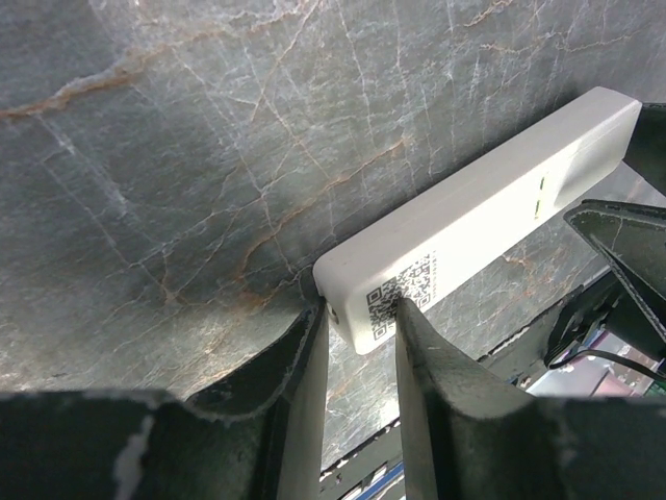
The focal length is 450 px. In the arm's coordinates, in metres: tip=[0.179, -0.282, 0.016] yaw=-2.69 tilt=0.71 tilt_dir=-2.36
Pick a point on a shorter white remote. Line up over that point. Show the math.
Shorter white remote: pixel (416, 254)
Going straight down, the gripper lands at: (361, 307)
Gap right in the picture: about 0.015 m
Gap up in the picture: about 0.021 m
Picture right, in the arm's axes = (cos(yaw), sin(yaw)) = (cos(-2.69), sin(-2.69)) = (-0.900, -0.436)
Picture up, in the arm's axes = (-sin(yaw), cos(yaw)) = (0.436, -0.900)
Move = gap right * picture right + gap up * picture up = 0.015 * (-0.900, -0.436) + 0.021 * (0.436, -0.900) = (-0.004, -0.025) m
New position = tip + move = (0.179, -0.282) + (-0.004, -0.025) = (0.175, -0.307) m
Length of the move = sqrt((-0.004)^2 + (-0.025)^2) = 0.025 m
Lined up before moving (within 0.02 m)? 0.025 >= 0.02, so no
